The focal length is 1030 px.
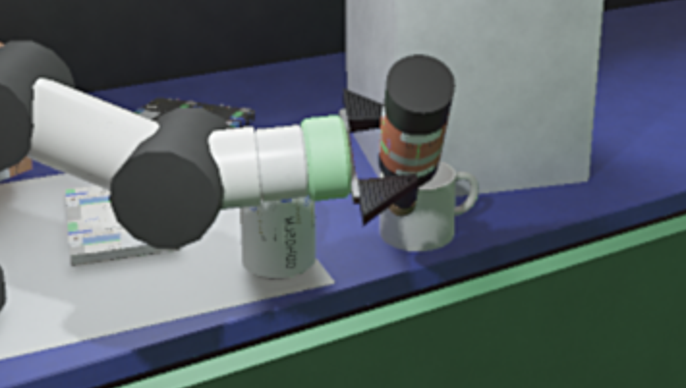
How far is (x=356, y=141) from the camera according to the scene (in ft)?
4.945

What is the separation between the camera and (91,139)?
3.106 feet

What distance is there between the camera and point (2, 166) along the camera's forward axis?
98.1 centimetres

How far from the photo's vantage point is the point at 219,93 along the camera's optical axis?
1693mm

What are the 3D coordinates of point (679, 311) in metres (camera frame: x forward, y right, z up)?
(0.956, 0.316, -0.111)

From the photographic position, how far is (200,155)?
0.912m

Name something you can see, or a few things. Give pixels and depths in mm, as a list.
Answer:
- bottle [414,122]: 880 mm

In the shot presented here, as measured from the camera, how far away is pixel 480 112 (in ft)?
4.253

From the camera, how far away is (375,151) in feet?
4.579

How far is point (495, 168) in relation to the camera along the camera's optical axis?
4.384 feet
